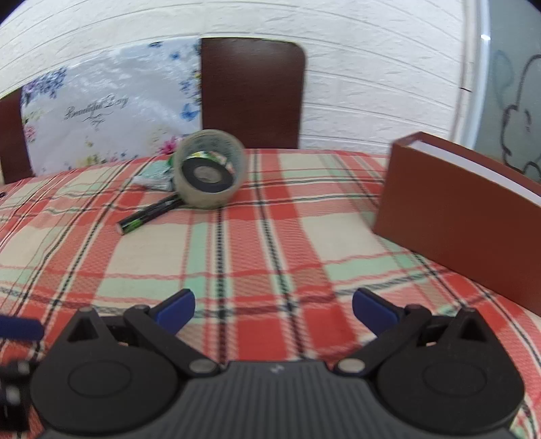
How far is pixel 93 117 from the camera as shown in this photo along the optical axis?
37.4 centimetres

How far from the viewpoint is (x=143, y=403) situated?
0.123 ft

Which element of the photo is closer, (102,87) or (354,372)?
(354,372)

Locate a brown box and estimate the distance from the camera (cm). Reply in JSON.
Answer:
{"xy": [456, 213], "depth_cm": 18.3}

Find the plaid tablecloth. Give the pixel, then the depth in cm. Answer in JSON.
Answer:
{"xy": [257, 243], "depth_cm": 23.3}

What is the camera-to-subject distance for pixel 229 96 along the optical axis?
0.421 m

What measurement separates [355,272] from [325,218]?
8.6cm

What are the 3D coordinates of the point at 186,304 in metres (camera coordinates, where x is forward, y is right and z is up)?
(0.113, -0.044, -0.036)

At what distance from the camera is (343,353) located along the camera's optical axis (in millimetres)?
140

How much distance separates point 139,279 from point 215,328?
8.1 centimetres

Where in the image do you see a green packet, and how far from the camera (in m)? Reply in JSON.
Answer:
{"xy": [154, 176], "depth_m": 0.307}

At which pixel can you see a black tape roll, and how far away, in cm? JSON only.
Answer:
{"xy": [207, 175], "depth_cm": 30.2}

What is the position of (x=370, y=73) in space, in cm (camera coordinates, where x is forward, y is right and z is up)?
(45.2, 21.0, 35.0)

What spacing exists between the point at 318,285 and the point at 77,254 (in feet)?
0.763

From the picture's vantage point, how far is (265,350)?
0.142 metres

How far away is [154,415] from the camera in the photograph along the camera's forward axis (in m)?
0.035

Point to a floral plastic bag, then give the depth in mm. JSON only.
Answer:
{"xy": [108, 111], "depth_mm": 378}

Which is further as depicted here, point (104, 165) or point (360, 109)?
point (360, 109)

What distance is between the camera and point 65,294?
0.150 metres

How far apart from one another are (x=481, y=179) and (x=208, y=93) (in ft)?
1.474

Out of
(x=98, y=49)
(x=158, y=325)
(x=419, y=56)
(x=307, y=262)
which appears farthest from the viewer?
(x=419, y=56)

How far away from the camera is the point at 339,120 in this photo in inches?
19.85
